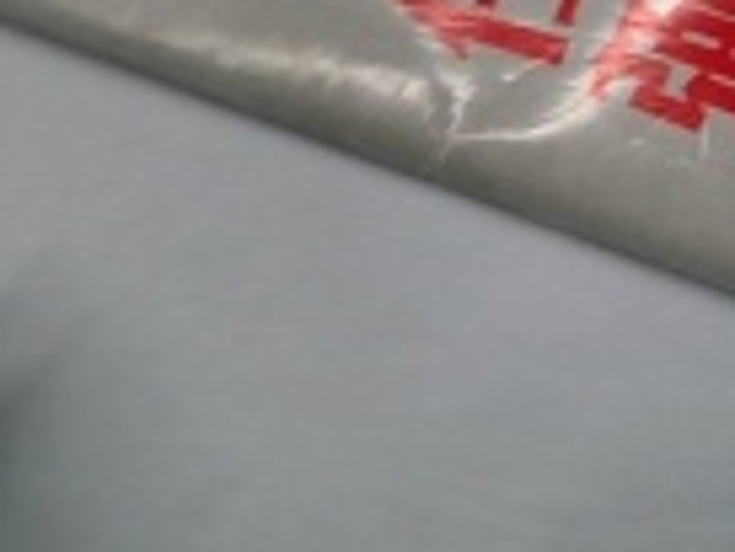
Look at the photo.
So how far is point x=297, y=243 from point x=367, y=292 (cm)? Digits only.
0.8
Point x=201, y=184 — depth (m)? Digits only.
0.105
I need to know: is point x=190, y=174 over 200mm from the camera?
nope
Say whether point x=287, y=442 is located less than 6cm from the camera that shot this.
nope
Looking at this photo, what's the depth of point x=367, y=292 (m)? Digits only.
0.101
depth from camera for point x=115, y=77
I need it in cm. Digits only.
11.0
